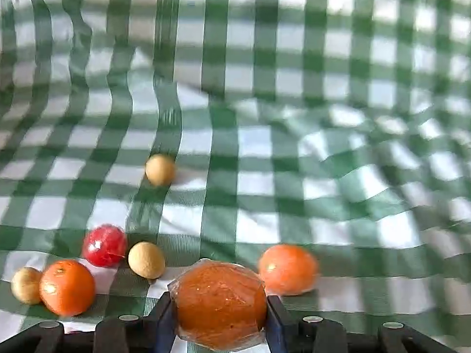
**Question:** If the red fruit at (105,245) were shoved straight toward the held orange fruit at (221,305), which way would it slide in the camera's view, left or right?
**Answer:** right

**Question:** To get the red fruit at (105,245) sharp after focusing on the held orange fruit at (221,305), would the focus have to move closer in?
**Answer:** no

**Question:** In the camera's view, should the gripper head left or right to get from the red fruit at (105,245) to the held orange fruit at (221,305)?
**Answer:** right

